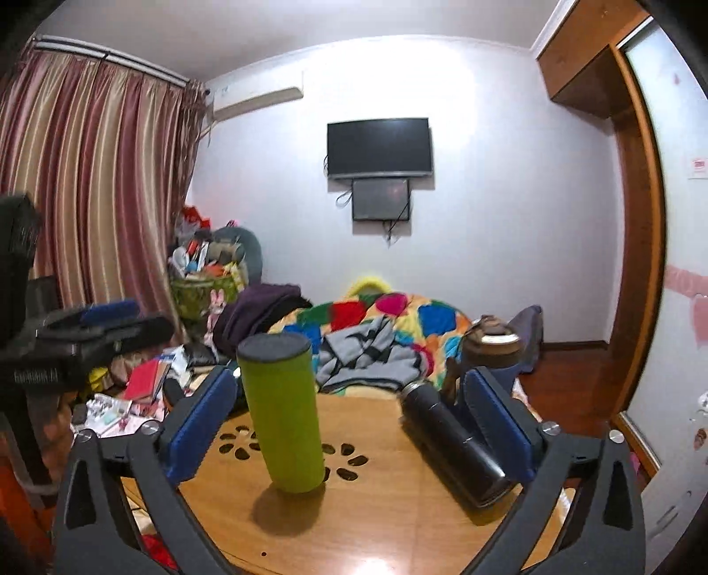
- the black bottle @ (456,445) z-depth: 0.24 metres.
- proximity winner point (280,400) vs point (536,121): Point (280,400).
- shallower of point (530,137) and point (190,120): Point (530,137).
- depth of point (420,84): 1.58 metres.
- camera range to point (224,132): 2.00 metres.
